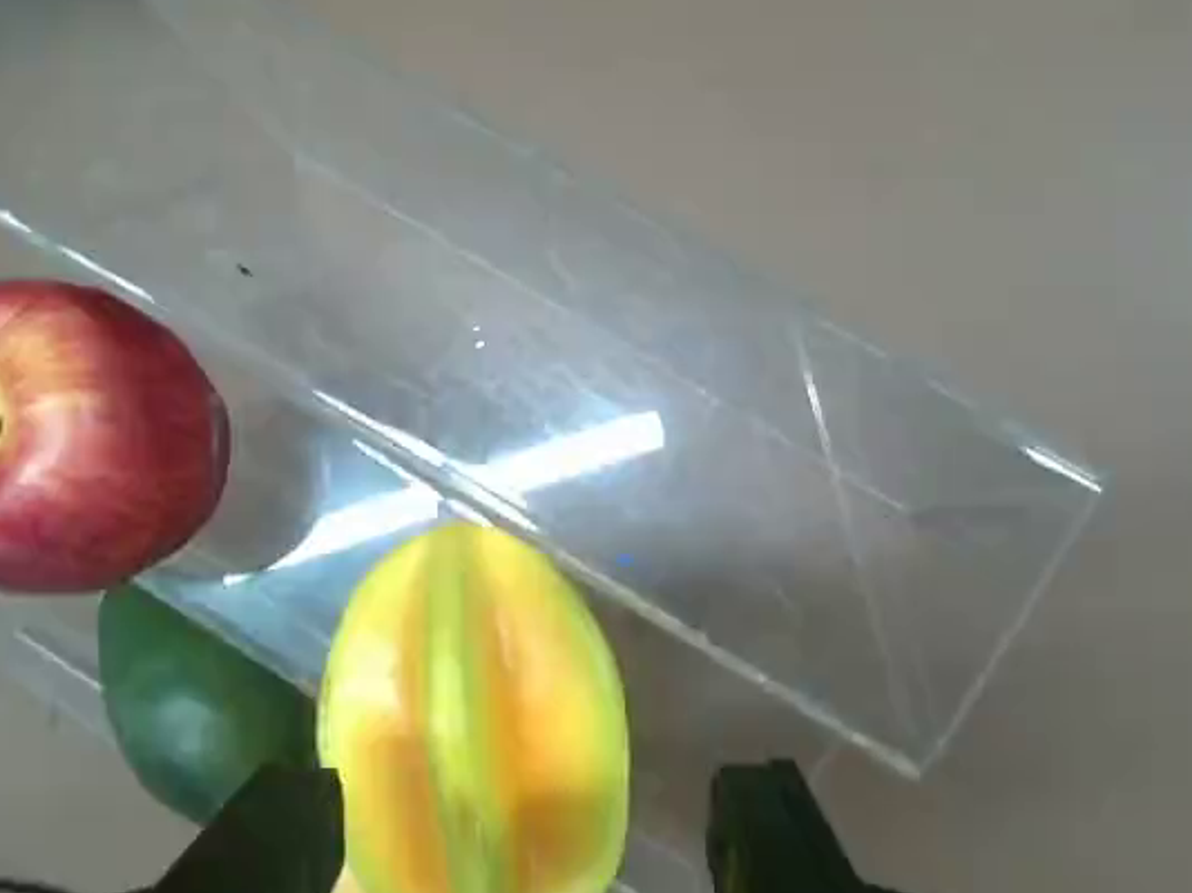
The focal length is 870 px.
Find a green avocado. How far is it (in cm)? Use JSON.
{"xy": [202, 713], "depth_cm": 26.7}
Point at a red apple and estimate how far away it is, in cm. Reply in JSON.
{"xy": [47, 445], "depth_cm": 18.9}
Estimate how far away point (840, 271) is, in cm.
33.5
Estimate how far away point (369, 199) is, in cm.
35.0
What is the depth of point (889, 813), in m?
0.332
